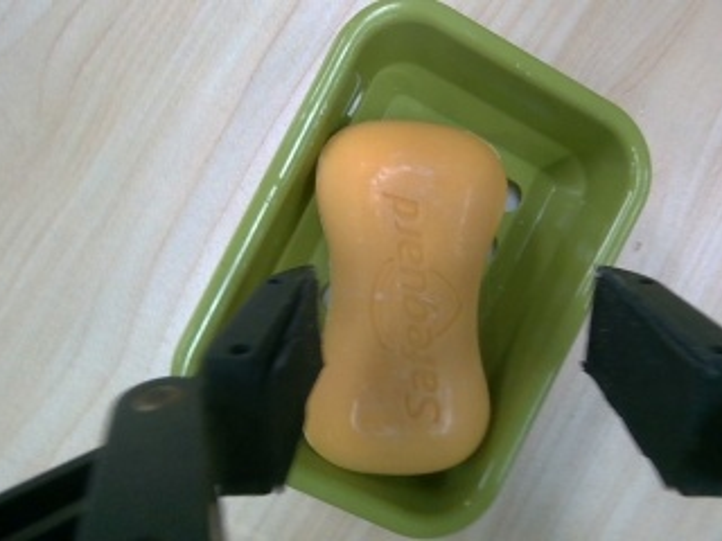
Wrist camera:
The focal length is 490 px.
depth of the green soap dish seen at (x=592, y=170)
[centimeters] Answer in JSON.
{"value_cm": 14.0}

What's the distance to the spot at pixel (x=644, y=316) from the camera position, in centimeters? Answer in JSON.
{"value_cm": 7.7}

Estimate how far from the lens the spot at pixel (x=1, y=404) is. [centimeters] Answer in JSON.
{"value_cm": 16.2}

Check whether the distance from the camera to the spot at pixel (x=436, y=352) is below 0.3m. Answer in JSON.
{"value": true}

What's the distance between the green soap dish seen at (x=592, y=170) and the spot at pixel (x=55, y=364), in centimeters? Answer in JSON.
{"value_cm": 17.6}

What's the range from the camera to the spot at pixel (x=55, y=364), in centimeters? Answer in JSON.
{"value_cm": 16.2}

